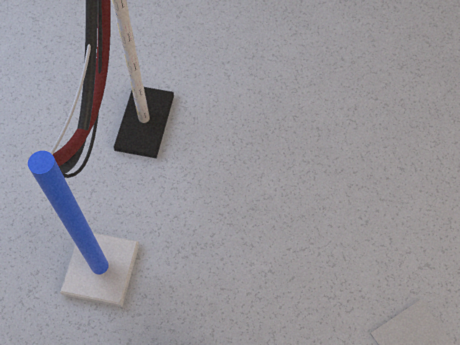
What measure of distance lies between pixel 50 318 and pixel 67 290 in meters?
0.041

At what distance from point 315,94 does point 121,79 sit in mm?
287

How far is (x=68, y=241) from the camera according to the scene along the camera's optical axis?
0.807 m

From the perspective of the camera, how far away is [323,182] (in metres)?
0.849

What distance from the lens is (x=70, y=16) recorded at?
0.969 meters

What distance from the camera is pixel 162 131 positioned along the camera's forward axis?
867mm

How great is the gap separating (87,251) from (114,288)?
91mm

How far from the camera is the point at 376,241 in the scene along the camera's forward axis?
2.668ft

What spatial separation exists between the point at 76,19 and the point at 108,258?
402mm

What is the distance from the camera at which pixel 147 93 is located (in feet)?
2.924

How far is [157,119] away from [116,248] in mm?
194

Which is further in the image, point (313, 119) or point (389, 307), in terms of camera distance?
point (313, 119)

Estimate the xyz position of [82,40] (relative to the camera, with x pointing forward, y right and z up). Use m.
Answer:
(0.949, -0.225, 0.201)

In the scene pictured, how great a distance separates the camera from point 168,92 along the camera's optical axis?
89.2cm

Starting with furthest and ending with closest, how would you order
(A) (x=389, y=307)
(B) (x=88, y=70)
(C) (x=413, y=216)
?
(C) (x=413, y=216)
(A) (x=389, y=307)
(B) (x=88, y=70)

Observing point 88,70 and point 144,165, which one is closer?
point 88,70

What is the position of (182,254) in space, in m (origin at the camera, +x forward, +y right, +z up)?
(0.801, -0.062, -0.106)

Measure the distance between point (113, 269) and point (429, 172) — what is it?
444 mm

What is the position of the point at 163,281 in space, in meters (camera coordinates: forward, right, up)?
(0.785, -0.084, -0.137)

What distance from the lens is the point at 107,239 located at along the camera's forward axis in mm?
793

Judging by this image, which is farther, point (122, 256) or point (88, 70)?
point (122, 256)

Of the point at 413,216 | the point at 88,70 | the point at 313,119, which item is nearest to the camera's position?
the point at 88,70

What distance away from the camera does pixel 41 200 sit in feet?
2.727
